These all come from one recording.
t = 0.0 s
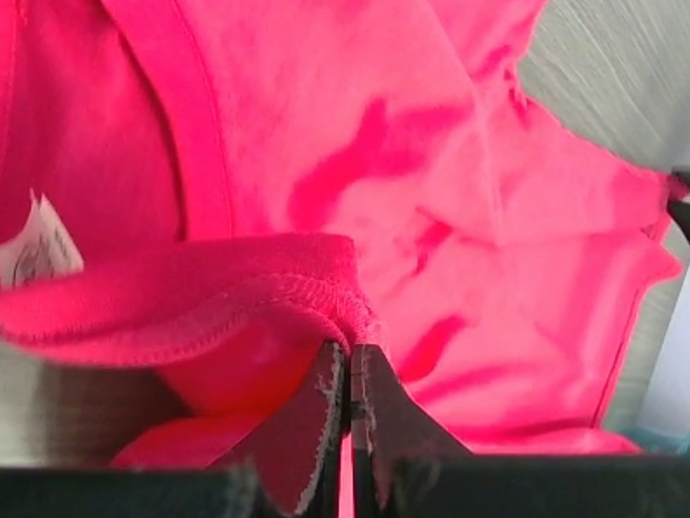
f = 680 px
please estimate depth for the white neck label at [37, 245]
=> 18.9 centimetres
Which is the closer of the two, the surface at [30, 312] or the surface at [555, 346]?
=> the surface at [30, 312]
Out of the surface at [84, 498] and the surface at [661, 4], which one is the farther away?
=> the surface at [661, 4]
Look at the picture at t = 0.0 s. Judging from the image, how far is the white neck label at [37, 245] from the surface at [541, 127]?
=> 28.1 centimetres
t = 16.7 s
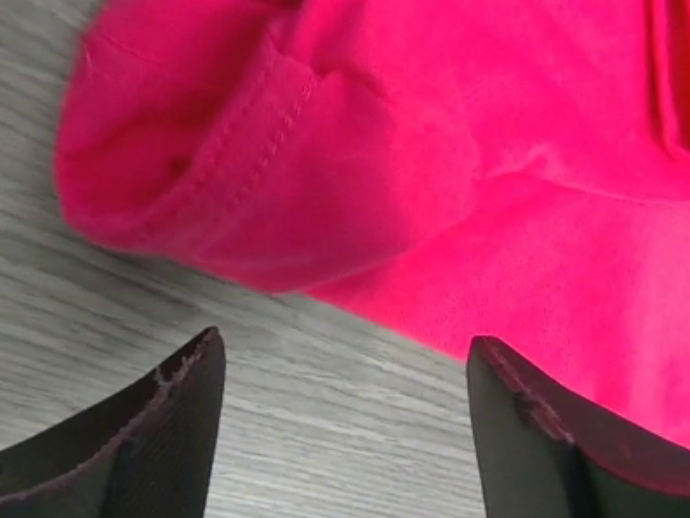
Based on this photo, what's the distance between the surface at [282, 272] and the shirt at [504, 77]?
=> 8.2 centimetres
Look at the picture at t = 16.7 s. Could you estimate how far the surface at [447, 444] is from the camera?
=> 20.6 centimetres
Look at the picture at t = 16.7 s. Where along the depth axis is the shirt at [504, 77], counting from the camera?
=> 18.5 centimetres
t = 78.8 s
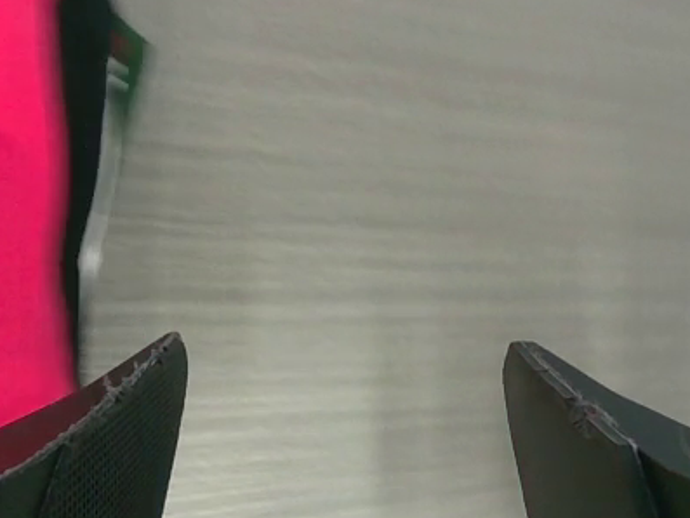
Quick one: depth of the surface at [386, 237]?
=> 39.8 centimetres
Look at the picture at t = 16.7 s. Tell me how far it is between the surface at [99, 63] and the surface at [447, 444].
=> 14.2 centimetres
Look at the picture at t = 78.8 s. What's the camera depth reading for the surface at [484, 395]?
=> 40.9 centimetres
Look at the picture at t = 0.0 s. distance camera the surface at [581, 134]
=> 45.2 centimetres
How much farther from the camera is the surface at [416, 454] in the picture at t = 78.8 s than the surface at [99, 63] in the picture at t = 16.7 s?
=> 25.3 centimetres
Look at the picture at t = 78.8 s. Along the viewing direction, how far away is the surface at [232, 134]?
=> 37.4 centimetres
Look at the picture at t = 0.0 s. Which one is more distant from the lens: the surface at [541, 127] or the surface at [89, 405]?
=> the surface at [541, 127]
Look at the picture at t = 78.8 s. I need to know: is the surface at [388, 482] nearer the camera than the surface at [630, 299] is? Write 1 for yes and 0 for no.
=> 1
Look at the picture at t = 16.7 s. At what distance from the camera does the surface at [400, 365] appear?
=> 19.1 centimetres
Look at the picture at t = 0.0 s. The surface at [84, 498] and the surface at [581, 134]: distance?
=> 46.2 centimetres
